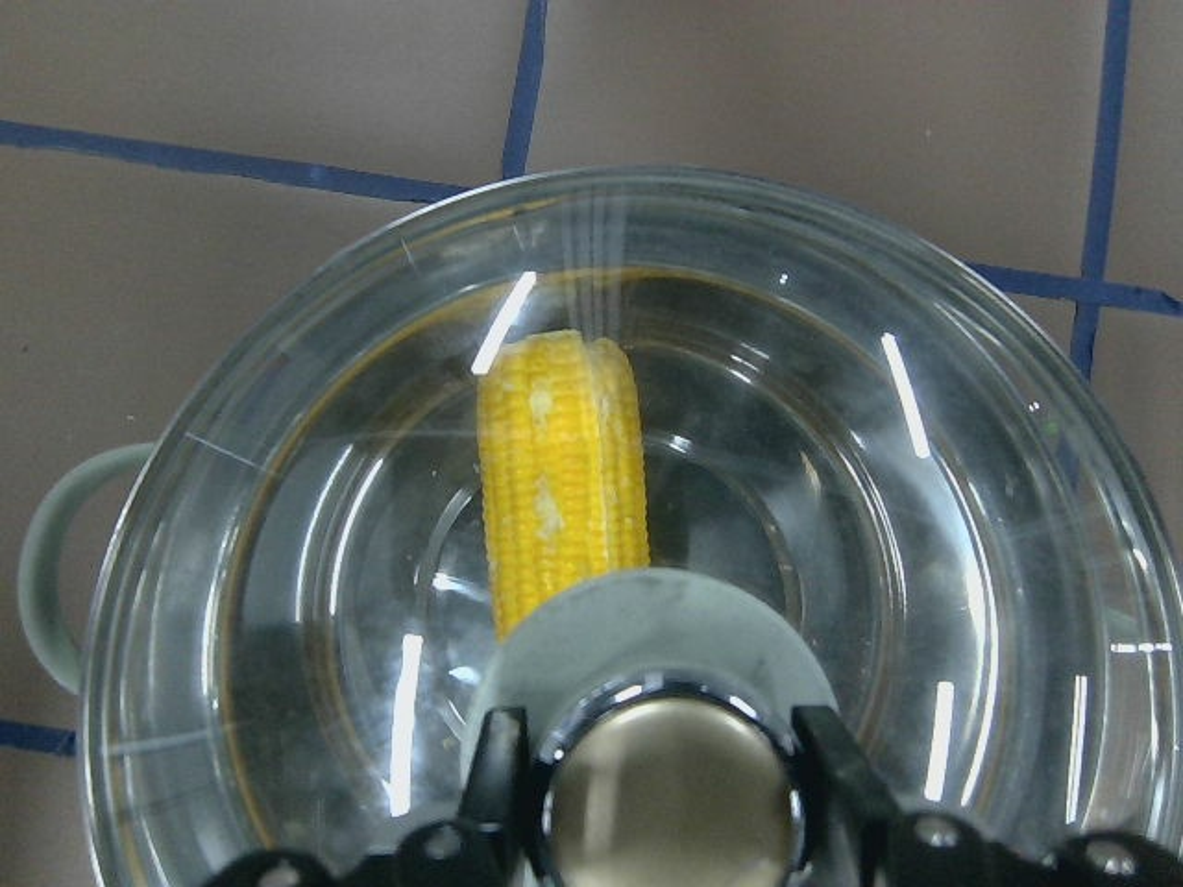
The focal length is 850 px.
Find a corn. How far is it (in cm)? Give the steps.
Position in the image: (557, 398)
Endpoints: (484, 487), (642, 476)
Span in the image = √((642 - 484)² + (487 - 476)²) = 158 px
Real span ≈ 4.8 cm
Depth = focal length · real span / span in the image = 850 · 4.8 / 158 = 25.8 cm
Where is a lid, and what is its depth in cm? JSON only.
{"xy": [856, 448], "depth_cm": 26.6}
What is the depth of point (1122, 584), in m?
0.20
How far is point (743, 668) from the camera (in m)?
0.16
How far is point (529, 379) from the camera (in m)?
0.25
